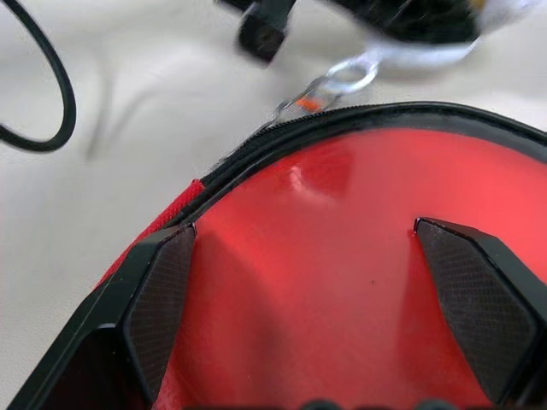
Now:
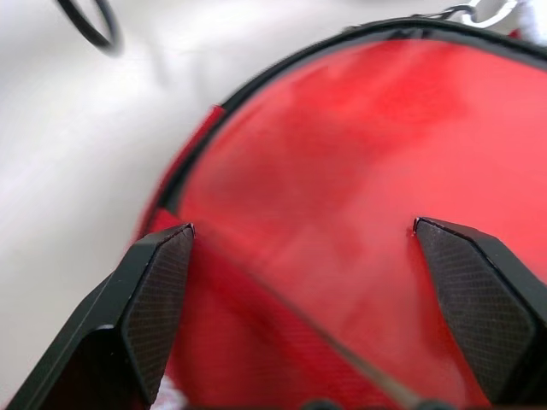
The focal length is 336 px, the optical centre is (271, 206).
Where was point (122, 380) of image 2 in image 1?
on the gripper
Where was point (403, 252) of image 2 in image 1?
moved
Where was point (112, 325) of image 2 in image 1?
on the gripper
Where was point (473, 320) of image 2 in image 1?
on the gripper
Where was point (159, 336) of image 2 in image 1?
on the gripper
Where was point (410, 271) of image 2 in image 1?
moved
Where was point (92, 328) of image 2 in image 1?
on the gripper
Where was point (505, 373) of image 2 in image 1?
on the gripper
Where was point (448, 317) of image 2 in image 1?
on the gripper
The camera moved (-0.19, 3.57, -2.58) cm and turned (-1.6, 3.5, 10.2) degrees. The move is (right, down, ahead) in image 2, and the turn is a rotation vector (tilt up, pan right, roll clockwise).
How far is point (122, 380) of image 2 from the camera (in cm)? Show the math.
Same point in image 1: it moves with the camera, so can't triangulate
Estimated depth ≈ 6.3 cm
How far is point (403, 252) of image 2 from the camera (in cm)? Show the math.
Same point in image 1: it moved, so can't triangulate
Estimated depth ≈ 9.9 cm
